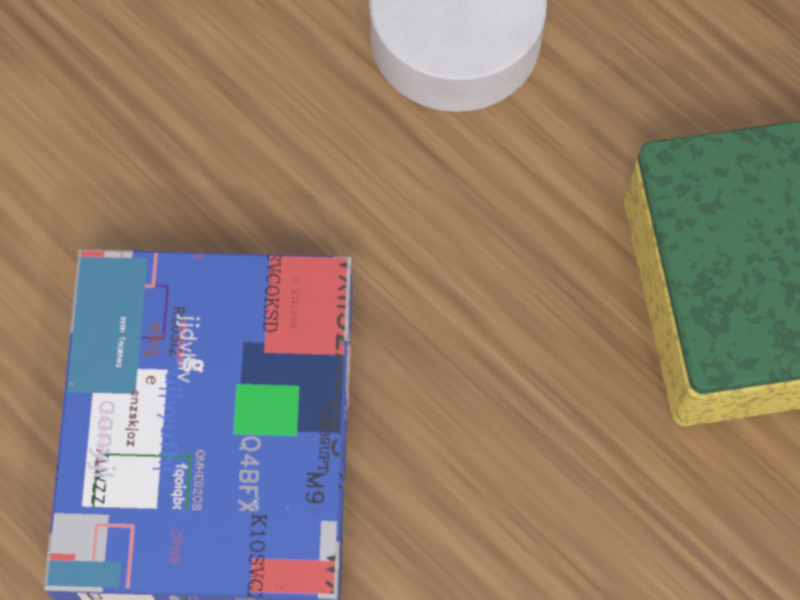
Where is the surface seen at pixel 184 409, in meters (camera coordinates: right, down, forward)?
(-0.055, 0.028, 0.437)

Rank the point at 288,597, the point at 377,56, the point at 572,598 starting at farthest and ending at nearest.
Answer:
1. the point at 377,56
2. the point at 572,598
3. the point at 288,597

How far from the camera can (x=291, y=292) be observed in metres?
0.449

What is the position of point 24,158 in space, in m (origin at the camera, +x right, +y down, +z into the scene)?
(-0.108, -0.041, 0.493)

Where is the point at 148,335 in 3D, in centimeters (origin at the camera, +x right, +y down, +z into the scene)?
(-6.5, 0.9, 44.4)

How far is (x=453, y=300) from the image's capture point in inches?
18.83

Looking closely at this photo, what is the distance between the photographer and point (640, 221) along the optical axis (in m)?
0.469

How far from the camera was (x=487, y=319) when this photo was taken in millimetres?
476

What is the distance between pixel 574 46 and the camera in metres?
0.508

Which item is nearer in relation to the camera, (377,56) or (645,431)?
(645,431)

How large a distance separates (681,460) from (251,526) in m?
0.119

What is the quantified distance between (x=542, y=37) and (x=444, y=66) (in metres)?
0.042

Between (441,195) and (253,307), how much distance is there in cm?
7.3

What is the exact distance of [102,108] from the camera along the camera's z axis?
49.9 centimetres

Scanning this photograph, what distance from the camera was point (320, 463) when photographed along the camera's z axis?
432 mm

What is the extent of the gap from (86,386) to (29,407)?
3.5 centimetres

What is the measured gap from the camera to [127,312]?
1.464ft

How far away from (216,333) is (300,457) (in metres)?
0.040

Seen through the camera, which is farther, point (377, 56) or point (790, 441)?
point (377, 56)

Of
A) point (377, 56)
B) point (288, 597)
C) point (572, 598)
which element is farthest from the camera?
point (377, 56)

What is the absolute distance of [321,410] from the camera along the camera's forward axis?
437 millimetres

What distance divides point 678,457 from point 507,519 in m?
0.050
